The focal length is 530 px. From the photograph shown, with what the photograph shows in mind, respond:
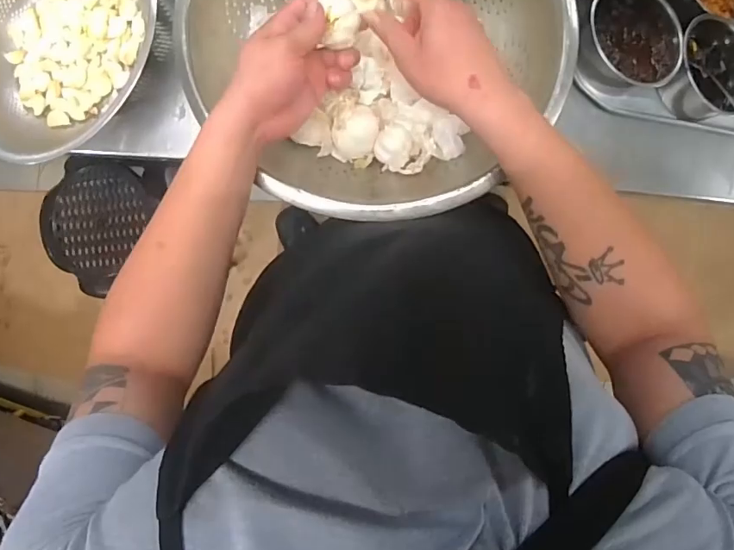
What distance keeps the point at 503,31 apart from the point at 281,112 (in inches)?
10.68

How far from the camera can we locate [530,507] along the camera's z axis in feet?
0.673

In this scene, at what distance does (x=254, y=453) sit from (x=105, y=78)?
0.511 m

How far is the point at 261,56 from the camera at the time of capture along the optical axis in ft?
1.219

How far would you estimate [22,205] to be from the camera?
136.5 centimetres

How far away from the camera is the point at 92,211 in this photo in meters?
0.963

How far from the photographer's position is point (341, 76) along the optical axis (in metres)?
0.425

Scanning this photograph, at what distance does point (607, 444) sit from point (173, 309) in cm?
30.5

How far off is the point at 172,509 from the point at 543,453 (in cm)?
16.7

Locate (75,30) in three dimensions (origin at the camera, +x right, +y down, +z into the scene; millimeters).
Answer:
(-360, -296, 534)

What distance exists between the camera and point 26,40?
531 mm

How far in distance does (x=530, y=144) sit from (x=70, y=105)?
1.715 feet

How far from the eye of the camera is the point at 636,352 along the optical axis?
1.104 ft

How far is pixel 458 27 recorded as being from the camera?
1.228 ft

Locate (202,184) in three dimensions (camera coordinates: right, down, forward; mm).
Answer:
(-124, -68, 385)

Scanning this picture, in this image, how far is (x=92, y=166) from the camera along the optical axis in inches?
36.82

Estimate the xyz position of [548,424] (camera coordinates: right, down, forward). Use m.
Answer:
(0.088, 0.074, 0.239)

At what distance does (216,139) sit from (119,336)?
0.170m
